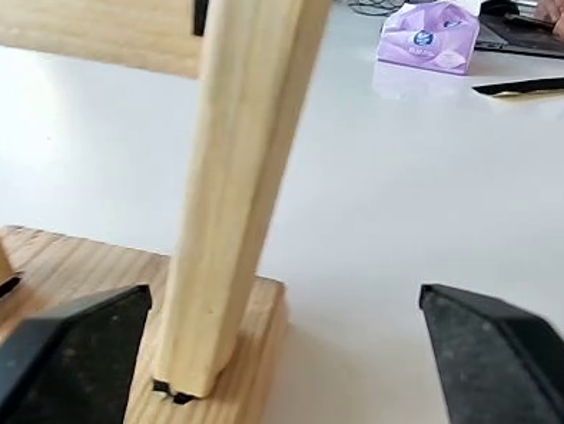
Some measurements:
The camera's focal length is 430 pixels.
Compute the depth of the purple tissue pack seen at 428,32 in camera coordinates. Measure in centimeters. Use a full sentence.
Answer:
From the viewpoint of this photo, the purple tissue pack seen at 428,32 is 58.5 centimeters away.
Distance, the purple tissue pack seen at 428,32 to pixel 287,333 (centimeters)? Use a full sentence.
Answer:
The straight-line distance between the purple tissue pack seen at 428,32 and pixel 287,333 is 51.6 centimeters.
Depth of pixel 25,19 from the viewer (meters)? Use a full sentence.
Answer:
In camera coordinates, pixel 25,19 has a depth of 0.113 meters.
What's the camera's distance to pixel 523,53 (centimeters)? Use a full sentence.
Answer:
The camera is separated from pixel 523,53 by 73.7 centimeters.
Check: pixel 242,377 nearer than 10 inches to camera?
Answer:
Yes.
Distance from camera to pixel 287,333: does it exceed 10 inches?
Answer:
No.
